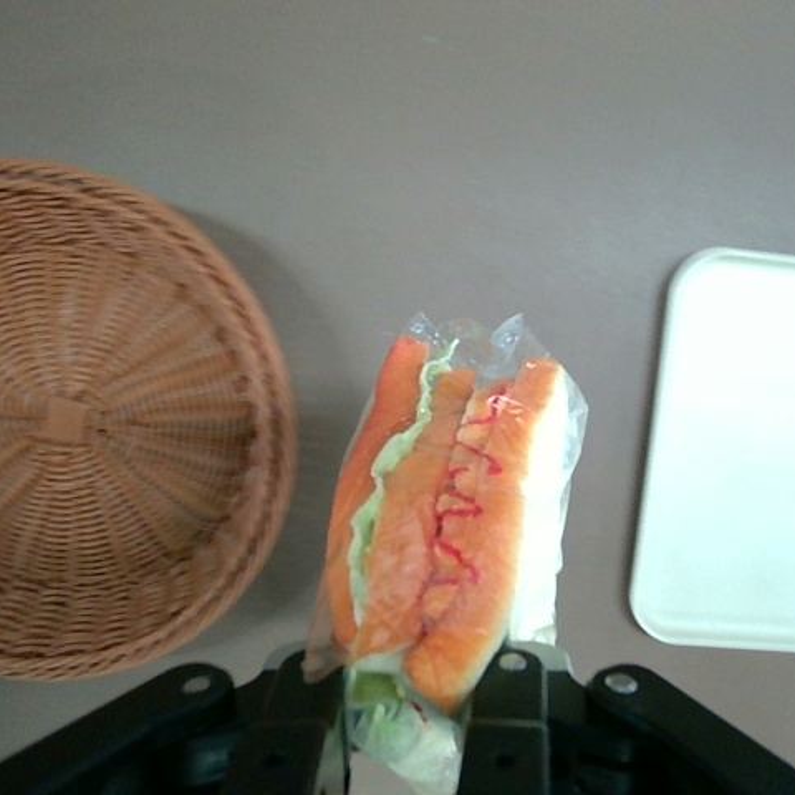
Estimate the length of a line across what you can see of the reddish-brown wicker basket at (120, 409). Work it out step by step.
True span: about 27.4 cm
Edges: (120, 184), (120, 668)
Span in the image = 668 - 184 = 484 px
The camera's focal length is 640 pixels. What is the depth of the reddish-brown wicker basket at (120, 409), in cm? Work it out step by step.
Distance = focal length * true span / span in the image = 640 * 27.4 / 484 = 36.2 cm
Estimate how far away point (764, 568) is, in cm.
44.3
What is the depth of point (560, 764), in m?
0.106
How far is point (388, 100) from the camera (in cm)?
39.6
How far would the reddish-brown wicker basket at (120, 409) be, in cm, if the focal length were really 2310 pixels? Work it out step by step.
Distance = focal length * true span / span in the image = 2310 * 27.4 / 484 = 130.8 cm
